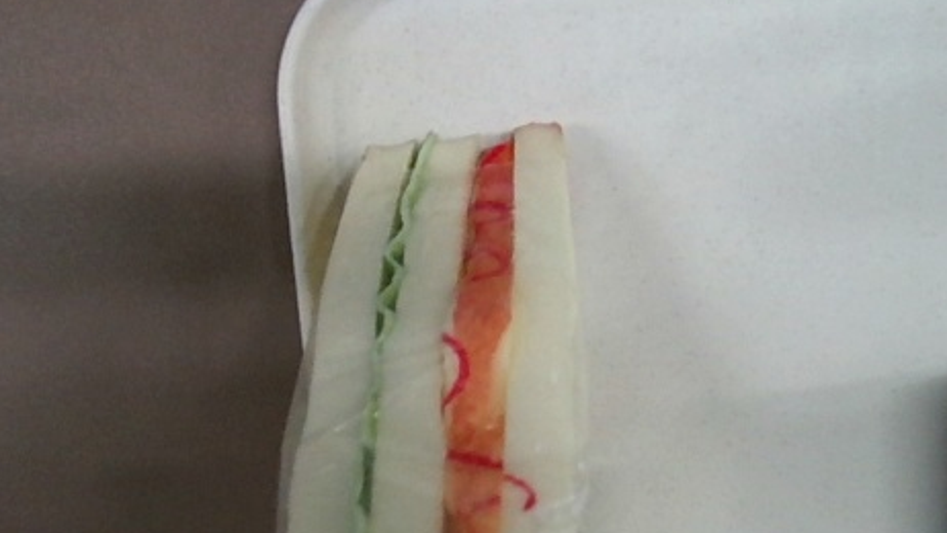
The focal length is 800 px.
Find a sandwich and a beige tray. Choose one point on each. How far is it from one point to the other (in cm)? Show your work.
Sandwich: pixel (435, 484), depth ≈ 12.6 cm
Beige tray: pixel (804, 115), depth ≈ 19.2 cm
Gap across the image ≈ 11.3 cm
Depth gap = 19.2 - 12.6 = 6.6 cm
Straight-line distance = sqrt(gap across the image^2 + depth gap^2) = sqrt(11.3^2 + 6.6^2) = 13.1 cm
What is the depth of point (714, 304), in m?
0.20
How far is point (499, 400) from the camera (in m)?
0.13
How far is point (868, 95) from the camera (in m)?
0.19
